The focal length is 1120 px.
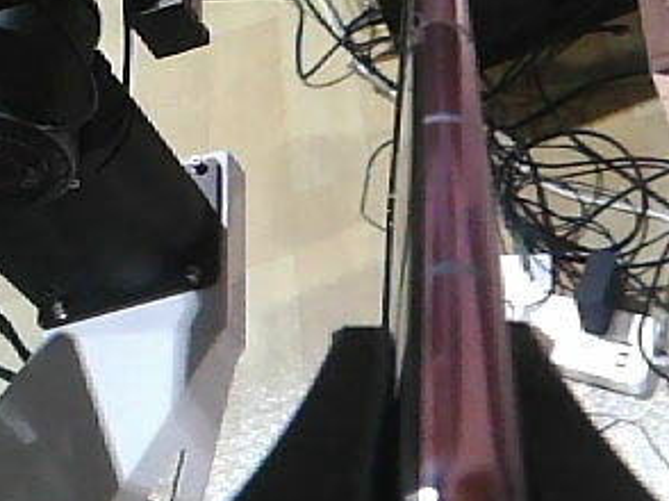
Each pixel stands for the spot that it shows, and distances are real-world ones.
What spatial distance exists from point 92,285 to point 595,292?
2.920ft

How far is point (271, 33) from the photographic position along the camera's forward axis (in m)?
1.725

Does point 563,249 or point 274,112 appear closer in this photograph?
point 563,249

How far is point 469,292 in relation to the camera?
0.339 feet

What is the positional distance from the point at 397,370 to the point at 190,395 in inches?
18.50

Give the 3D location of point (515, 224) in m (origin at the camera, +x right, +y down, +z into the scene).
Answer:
(0.235, -0.033, 1.449)

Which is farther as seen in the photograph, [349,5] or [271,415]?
[349,5]

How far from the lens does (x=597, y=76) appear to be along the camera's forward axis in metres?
1.573

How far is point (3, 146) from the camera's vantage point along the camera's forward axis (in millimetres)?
425

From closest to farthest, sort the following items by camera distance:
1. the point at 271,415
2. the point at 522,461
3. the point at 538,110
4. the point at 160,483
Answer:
the point at 522,461 → the point at 160,483 → the point at 271,415 → the point at 538,110

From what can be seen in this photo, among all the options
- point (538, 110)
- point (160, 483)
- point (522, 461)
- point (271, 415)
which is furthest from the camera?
point (538, 110)

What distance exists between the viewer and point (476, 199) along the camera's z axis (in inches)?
4.48

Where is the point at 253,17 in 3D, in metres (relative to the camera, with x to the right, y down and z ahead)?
(-0.126, -0.365, 1.758)

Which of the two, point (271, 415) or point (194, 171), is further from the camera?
point (271, 415)

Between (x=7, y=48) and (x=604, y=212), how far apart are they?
1124mm

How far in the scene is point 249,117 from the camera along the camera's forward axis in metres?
1.640

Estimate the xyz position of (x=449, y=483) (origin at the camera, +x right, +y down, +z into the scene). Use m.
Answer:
(0.009, 0.018, 0.088)

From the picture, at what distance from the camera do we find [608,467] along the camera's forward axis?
0.088 meters

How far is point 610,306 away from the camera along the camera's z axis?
4.282ft

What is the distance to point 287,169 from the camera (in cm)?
155.8

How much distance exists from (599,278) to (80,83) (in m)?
0.969

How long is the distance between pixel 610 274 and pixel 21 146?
0.978 m

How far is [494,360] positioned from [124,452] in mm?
482
